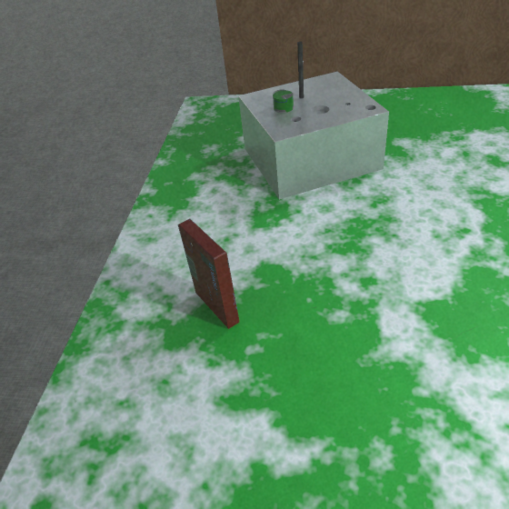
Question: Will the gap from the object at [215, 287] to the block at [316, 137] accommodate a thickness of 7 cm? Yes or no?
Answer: yes

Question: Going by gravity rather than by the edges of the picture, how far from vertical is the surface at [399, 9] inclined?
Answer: ~0°

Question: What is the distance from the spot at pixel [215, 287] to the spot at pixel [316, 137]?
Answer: ~20 cm

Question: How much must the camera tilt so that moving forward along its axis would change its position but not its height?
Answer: ~43°

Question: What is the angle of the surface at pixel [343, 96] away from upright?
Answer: ~90°

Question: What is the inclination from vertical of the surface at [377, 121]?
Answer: ~0°

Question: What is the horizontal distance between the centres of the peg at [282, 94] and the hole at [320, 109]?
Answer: ~4 cm

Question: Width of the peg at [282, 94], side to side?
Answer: ~2 cm

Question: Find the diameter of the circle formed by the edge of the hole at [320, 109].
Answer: ~2 cm

